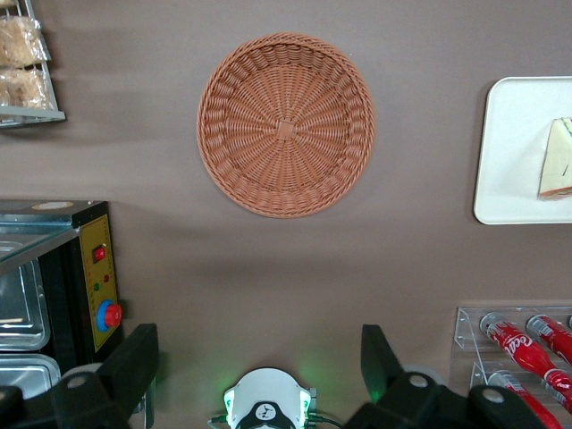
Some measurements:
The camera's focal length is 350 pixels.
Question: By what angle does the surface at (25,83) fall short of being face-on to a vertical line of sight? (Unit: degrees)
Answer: 11 deg

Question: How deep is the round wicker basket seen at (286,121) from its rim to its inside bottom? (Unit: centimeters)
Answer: 4.2 centimeters

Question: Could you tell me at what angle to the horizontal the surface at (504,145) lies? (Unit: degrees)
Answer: 0 deg

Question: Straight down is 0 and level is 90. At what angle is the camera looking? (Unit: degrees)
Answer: 14 deg

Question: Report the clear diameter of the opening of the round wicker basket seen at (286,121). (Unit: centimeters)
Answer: 27.7 centimeters

